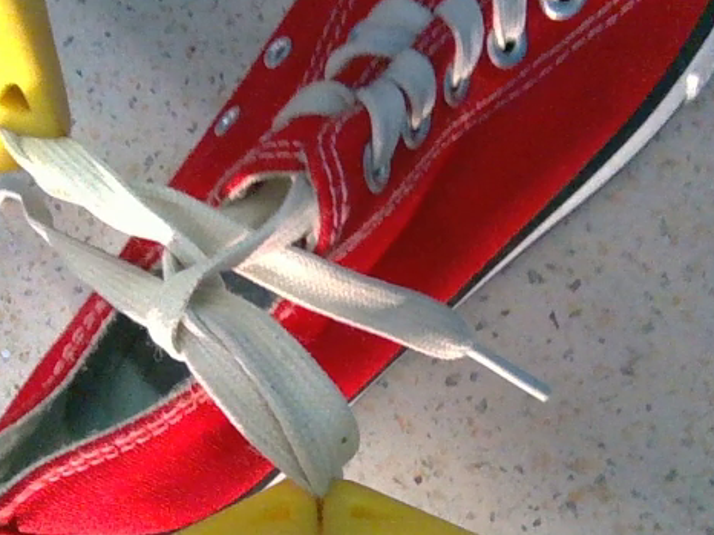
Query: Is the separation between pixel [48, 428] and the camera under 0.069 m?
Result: No
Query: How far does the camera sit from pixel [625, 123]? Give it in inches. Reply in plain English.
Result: In camera coordinates, pixel [625, 123] has a depth of 5.2 in.
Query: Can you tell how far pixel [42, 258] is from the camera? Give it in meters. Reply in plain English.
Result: From the lens, pixel [42, 258] is about 0.190 m away.
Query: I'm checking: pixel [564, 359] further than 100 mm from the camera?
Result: Yes
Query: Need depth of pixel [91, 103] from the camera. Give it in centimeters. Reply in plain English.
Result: Pixel [91, 103] appears at a camera distance of 19.4 cm.
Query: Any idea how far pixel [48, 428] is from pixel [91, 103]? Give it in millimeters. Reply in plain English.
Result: Measured point to point, pixel [48, 428] and pixel [91, 103] are 120 mm apart.
